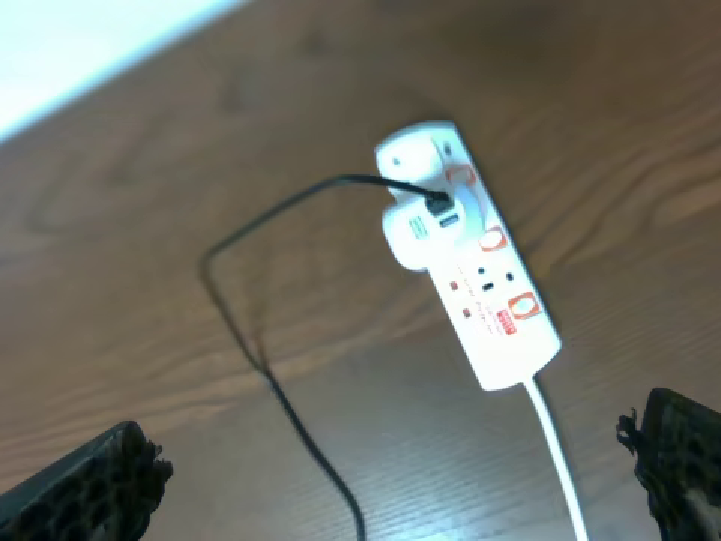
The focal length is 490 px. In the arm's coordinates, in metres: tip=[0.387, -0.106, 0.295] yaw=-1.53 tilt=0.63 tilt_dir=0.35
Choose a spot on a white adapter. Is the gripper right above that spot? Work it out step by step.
White adapter: at (449, 241)
Spot straight below the gripper: (460, 375)
Error right in the image ~ -0.002 m
Error up in the image ~ 0.094 m
Image right, in the arm's axes = (cos(yaw), sin(yaw)) = (cos(-1.53), sin(-1.53)) = (0.041, -0.999)
Image up, in the arm's axes = (-sin(yaw), cos(yaw)) = (0.999, 0.041)
Move = error right * image right + error up * image up = -0.002 * (0.041, -0.999) + 0.094 * (0.999, 0.041) = (0.094, 0.006) m
Goal = tip + move = (0.387, -0.106) + (0.094, 0.006) = (0.481, -0.100) m
Length of the move = sqrt(0.094**2 + 0.006**2) = 0.094 m
Lined up (within 0.02 m)? 0.094 >= 0.02, so no
